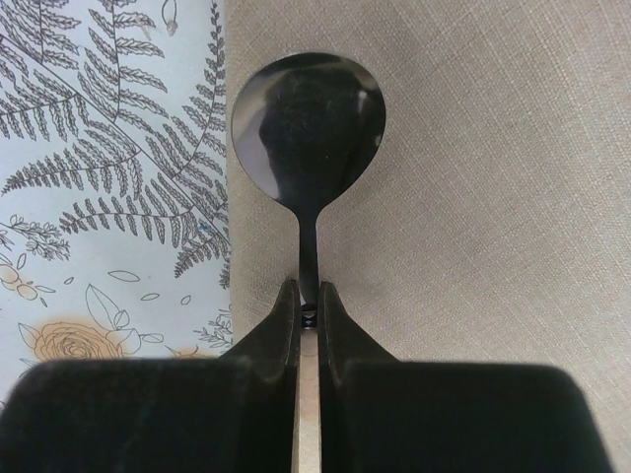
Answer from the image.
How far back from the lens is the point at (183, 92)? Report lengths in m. 0.118 meters
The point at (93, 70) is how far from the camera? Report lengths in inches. 4.6 inches
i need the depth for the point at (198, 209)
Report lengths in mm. 139 millimeters
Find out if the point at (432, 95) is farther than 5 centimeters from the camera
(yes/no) yes
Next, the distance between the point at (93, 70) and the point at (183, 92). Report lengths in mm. 28 millimeters
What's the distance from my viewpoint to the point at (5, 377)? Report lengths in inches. 7.6 inches
